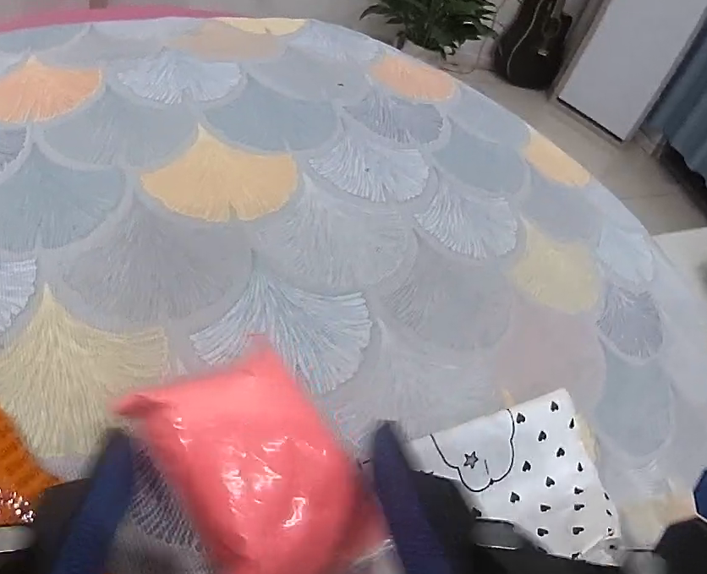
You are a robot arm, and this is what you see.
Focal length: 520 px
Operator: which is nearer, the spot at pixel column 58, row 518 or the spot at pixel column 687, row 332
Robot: The spot at pixel column 58, row 518.
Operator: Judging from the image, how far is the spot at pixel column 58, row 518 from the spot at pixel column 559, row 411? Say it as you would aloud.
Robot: Fifteen centimetres.
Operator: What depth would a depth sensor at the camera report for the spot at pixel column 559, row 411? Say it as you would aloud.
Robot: Sixteen centimetres.
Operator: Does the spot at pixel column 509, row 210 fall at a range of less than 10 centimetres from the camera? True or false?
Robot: False.
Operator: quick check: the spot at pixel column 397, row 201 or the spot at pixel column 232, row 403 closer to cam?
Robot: The spot at pixel column 232, row 403.
